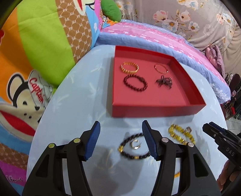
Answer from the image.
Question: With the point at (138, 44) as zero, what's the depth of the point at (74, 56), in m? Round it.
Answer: -0.16 meters

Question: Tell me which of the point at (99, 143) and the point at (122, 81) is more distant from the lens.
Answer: The point at (122, 81)

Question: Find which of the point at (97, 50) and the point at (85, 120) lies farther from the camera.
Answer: The point at (97, 50)

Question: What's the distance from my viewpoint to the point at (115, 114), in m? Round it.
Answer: 0.17 meters

